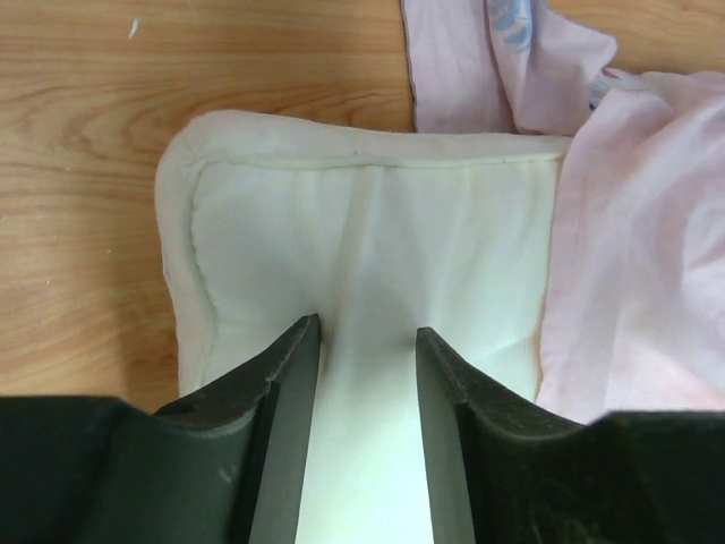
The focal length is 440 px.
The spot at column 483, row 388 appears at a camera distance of 9.0 centimetres.
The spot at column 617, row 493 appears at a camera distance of 3.6 centimetres.
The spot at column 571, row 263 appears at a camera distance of 18.7 centimetres.
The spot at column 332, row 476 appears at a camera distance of 16.3 centimetres.
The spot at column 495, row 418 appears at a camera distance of 7.2 centimetres.
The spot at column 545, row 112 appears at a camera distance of 23.5 centimetres.
